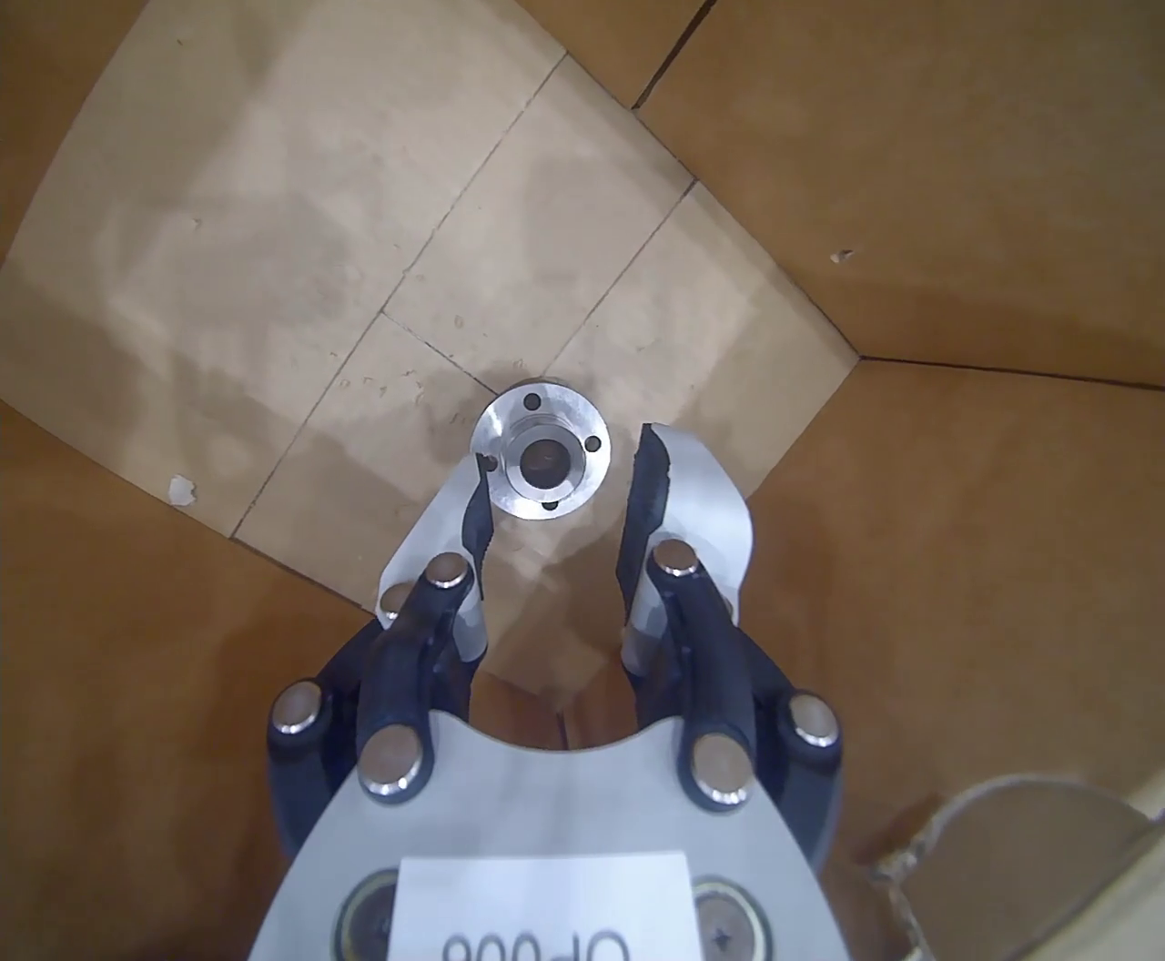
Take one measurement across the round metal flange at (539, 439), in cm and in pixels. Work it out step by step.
Actual size ≈ 5.5 cm
Edges: (517, 385), (569, 513)
Size in the image = sqrt((569 - 517)^2 + (513 - 385)^2) = 138 px
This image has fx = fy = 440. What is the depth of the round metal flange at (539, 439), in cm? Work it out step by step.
Distance from the camera = focal length * actual size / size in the image = 440 * 5.5 / 138 = 17.5 cm
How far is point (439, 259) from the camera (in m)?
0.153
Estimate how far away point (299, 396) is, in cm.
16.0
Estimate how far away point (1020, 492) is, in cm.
11.4
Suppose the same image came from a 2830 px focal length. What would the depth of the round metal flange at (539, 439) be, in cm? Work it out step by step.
Distance from the camera = focal length * actual size / size in the image = 2830 * 5.5 / 138 = 112.8 cm
